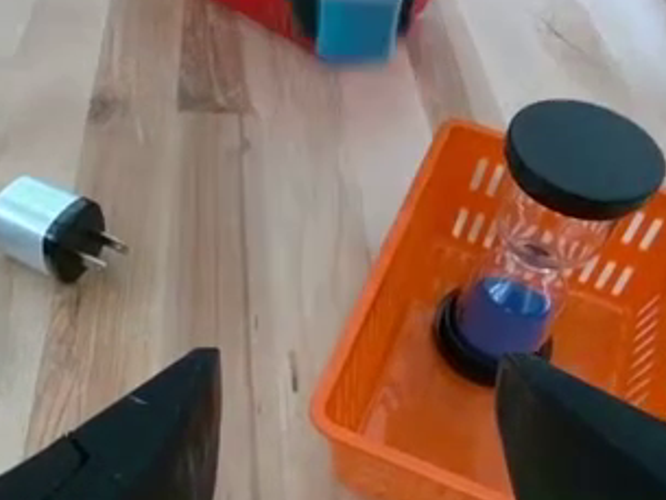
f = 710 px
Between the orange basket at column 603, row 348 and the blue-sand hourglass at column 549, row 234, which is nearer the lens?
blue-sand hourglass
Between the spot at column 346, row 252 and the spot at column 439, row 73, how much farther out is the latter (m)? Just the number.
0.101
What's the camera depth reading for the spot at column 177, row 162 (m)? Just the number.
0.334
